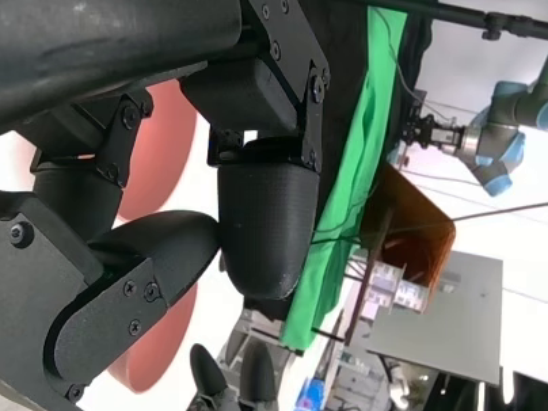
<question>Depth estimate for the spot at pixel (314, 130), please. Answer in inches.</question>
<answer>5.6 inches</answer>
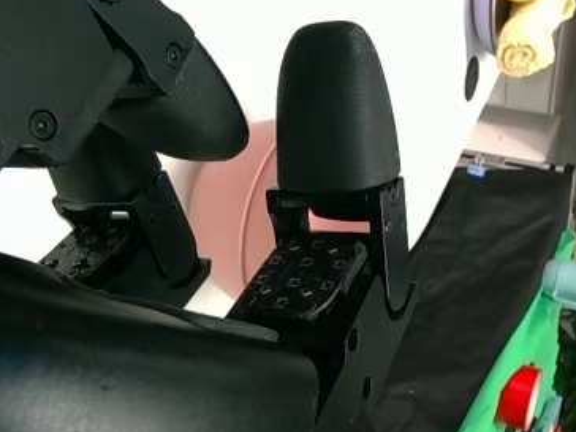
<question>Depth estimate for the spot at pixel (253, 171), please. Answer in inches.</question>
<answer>13.0 inches</answer>
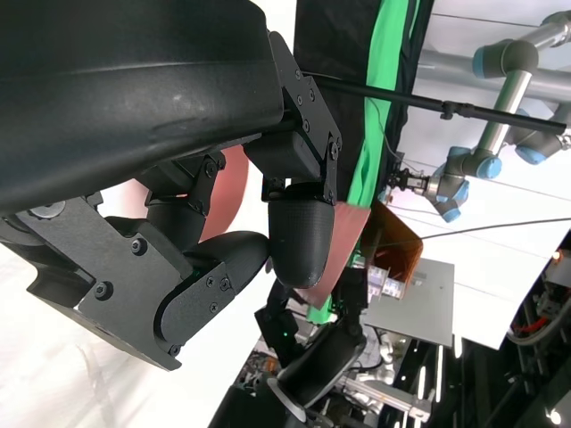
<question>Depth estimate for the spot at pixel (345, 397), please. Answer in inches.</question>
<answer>121.5 inches</answer>
